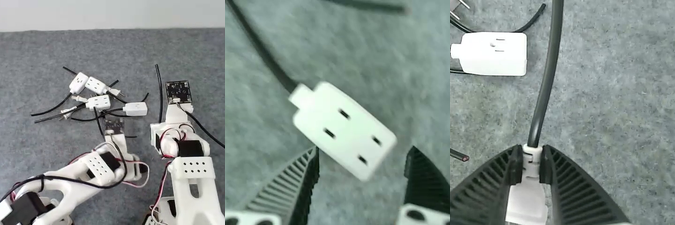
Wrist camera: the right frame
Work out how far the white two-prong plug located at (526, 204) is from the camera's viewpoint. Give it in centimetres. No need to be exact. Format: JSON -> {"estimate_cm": 12}
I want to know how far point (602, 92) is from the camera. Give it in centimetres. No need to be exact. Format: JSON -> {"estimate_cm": 21}
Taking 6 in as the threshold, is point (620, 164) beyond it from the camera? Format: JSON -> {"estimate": true}
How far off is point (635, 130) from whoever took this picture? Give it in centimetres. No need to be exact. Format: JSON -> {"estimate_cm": 21}
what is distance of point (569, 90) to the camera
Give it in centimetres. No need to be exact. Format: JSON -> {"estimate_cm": 21}
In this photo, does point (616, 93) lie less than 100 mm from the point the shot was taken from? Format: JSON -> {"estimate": false}
